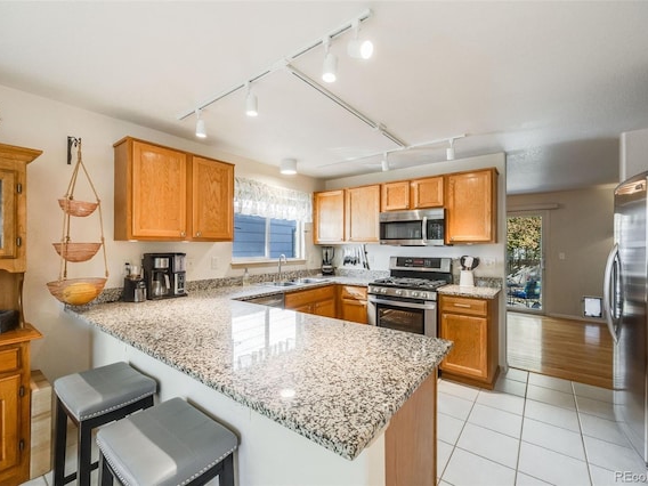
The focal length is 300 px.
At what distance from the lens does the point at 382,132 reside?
2.69m

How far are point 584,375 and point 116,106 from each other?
16.3ft

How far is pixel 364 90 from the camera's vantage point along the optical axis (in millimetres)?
2030

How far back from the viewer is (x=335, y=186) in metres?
4.69

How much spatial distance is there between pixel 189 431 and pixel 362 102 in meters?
2.17

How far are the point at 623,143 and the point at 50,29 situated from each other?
4.24 m

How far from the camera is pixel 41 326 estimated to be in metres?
2.13

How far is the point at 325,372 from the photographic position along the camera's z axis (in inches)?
43.1

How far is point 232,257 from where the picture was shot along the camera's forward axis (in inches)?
135

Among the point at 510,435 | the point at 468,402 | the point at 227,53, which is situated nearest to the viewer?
the point at 227,53

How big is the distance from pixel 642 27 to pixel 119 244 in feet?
11.6

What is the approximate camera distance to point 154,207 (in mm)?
2422

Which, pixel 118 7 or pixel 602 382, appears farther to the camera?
pixel 602 382

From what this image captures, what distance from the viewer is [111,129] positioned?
2458mm

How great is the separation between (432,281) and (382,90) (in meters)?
2.39

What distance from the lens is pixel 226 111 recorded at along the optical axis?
2.33 m

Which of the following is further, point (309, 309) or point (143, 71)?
point (309, 309)

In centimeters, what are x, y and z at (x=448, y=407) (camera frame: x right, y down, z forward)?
(107, 142, 262)

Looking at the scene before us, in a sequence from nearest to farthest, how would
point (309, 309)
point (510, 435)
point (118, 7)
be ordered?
point (118, 7)
point (510, 435)
point (309, 309)

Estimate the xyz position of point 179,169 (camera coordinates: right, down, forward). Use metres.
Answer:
(-1.23, -0.63, 2.59)

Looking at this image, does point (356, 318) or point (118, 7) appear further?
point (356, 318)

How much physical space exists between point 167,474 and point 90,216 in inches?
83.6

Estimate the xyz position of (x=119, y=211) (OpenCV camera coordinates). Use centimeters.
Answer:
(-162, -25, 240)
